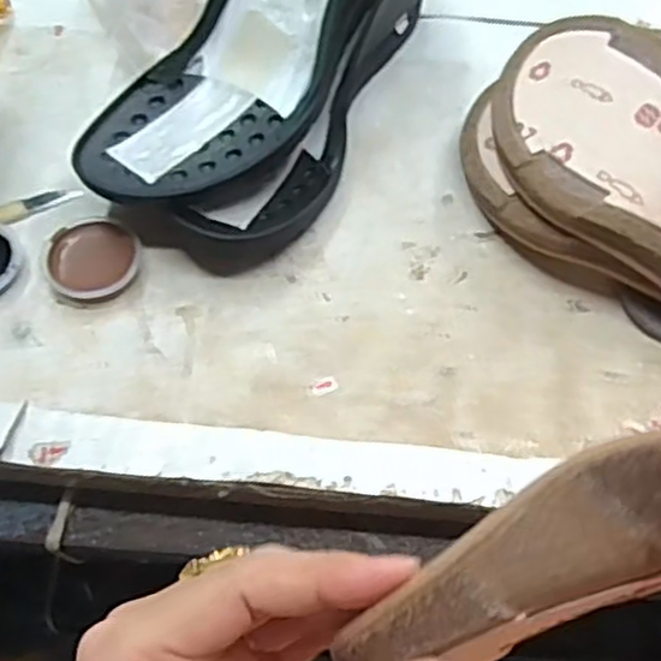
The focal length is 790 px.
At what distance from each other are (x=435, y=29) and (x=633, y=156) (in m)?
0.176

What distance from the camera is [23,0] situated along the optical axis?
494 millimetres

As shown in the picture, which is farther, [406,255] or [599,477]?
[406,255]

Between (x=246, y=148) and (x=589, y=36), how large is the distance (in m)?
0.165

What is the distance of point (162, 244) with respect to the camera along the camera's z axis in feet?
1.268

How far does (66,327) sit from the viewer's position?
0.370 meters

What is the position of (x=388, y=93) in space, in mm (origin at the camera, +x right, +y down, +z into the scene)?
(32, -125, 444)

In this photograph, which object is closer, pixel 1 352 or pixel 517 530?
pixel 517 530

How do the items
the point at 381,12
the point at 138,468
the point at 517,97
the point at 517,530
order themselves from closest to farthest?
the point at 517,530, the point at 138,468, the point at 517,97, the point at 381,12

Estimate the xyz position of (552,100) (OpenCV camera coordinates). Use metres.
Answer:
(0.101, -0.102, 0.370)

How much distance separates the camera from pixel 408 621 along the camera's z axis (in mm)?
180

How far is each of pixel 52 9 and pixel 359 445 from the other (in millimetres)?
326

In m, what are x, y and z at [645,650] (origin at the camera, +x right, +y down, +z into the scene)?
(0.205, 0.208, 0.484)

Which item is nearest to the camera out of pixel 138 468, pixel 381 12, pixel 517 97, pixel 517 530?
pixel 517 530

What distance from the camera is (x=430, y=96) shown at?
441 millimetres

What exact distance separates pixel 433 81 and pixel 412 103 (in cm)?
1.9

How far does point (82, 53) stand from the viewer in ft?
1.539

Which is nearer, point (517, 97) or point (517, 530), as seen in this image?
point (517, 530)

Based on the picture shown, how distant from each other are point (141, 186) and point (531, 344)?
192 mm

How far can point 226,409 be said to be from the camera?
1.136 feet

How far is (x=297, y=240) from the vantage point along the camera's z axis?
39.6 centimetres

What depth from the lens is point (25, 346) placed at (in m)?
0.364

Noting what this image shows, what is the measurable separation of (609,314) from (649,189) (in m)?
0.059
